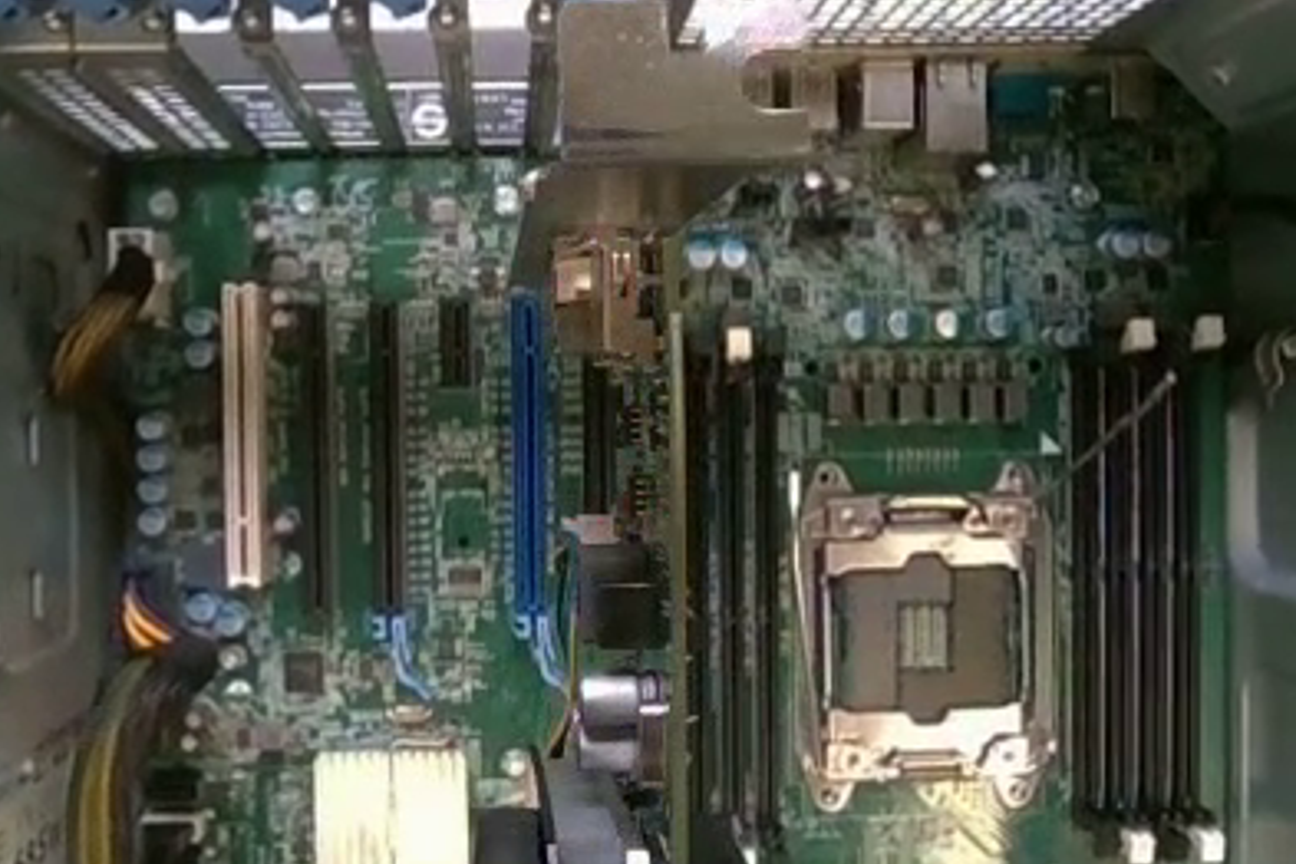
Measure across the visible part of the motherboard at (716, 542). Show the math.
True size ≈ 31.8 cm
Edges: (126, 554), (1214, 532)
Size in the image = √((1214 - 126)² + (554 - 532)²) = 1088 px
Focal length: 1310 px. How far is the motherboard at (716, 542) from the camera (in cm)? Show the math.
Distance from the camera = focal length · true size / size in the image = 1310 · 31.8 / 1088 = 38.3 cm
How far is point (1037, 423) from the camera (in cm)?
38.1
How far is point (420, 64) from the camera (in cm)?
29.2
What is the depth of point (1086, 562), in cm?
38.0
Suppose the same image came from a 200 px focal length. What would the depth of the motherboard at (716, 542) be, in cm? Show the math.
Distance from the camera = focal length · true size / size in the image = 200 · 31.8 / 1088 = 5.8 cm
